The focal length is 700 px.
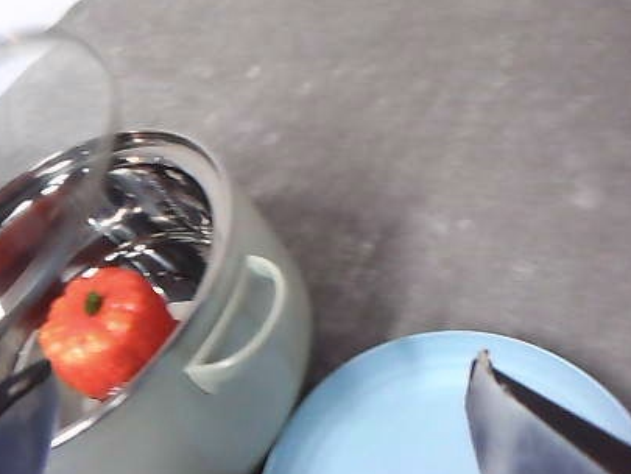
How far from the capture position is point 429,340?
0.413 meters

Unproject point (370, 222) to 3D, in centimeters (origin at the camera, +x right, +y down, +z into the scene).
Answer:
(4.0, -1.1, 52.3)

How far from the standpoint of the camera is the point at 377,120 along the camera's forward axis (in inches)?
23.39

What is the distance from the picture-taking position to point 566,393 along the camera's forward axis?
1.226ft

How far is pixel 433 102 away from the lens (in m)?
0.581

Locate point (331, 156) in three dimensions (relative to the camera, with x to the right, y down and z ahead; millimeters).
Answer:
(13, -67, 587)

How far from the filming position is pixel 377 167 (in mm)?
557

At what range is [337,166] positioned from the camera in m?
0.577

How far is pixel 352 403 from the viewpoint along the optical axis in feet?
1.376

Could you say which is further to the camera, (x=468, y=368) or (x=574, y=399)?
(x=468, y=368)

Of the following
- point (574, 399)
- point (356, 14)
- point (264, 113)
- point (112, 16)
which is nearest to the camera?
point (574, 399)

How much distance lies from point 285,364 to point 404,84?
308 mm

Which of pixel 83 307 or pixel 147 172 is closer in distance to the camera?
pixel 83 307

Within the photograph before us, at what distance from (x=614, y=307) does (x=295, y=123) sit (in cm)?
32.4

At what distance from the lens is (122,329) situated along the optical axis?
1.304 ft

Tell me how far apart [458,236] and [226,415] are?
0.208m

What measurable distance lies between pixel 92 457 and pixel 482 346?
21.6cm

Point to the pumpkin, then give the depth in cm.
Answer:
[108, 328], 39.7 cm
